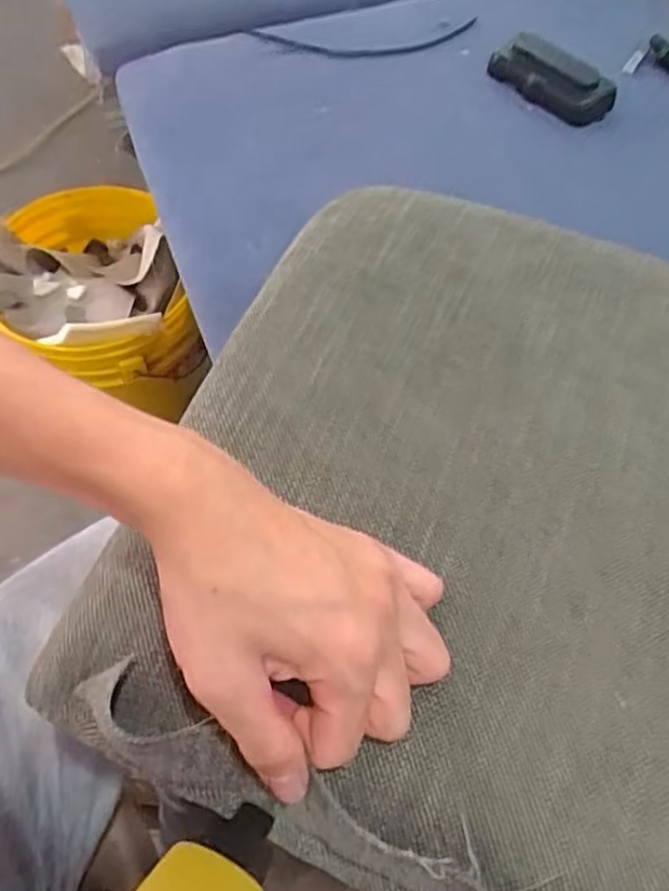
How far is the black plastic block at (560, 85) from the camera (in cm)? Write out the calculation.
Opposite edges: (498, 49), (610, 111)
Actual size ≈ 10.9 cm
Size in the image = √((610 − 498)² + (111 − 49)²) = 128 px
Focal length ≈ 700 px
Depth = focal length × actual size ÷ size in the image = 700 × 10.9 ÷ 128 = 59.6 cm
